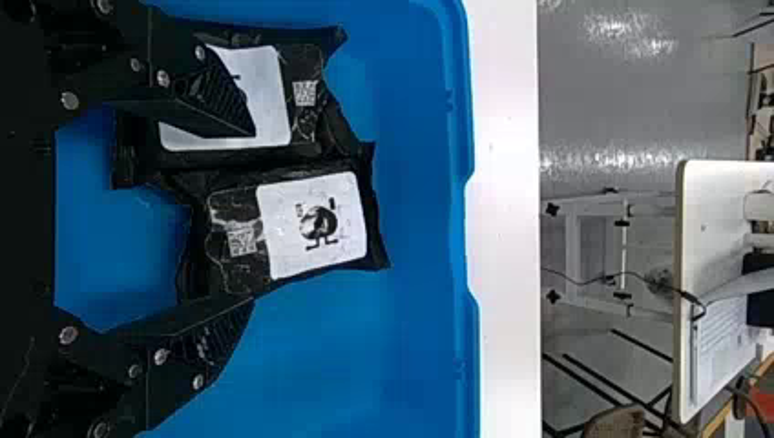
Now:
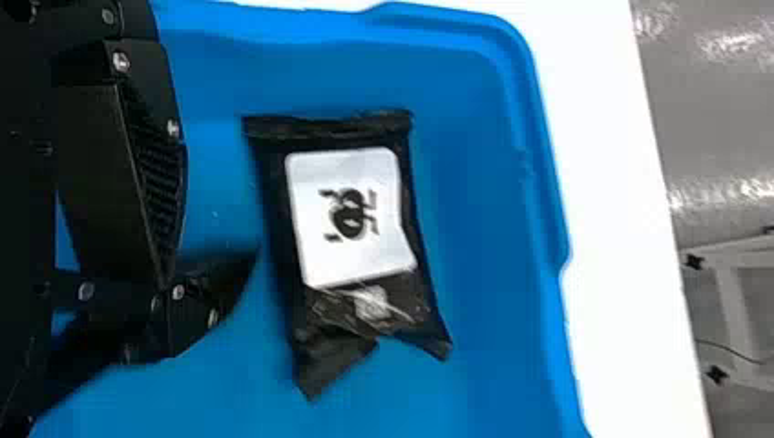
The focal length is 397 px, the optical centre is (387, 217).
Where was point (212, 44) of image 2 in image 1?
out of view
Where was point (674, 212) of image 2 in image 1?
[544, 169]
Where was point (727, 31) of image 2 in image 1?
[607, 17]
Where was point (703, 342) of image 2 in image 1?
[547, 270]
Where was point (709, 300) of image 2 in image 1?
[557, 243]
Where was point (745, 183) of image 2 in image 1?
[598, 152]
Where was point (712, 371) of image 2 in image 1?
[551, 293]
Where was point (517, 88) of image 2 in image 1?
[452, 40]
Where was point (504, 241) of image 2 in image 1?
[428, 157]
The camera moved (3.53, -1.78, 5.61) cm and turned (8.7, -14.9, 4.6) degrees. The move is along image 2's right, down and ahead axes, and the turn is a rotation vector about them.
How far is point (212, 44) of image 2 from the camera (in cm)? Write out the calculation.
In image 1: out of view, so can't triangulate
Depth ≈ 15.0 cm
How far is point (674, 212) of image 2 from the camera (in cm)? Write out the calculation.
In image 1: (544, 169)
Lens distortion: small
With the camera's turn undone = (544, 169) rotated by (-8.7, 14.9, -4.6) degrees = (675, 208)
Disparity in y = 208 - 212 = -4 px, too small to triangulate
Depth ≈ 150.8 cm
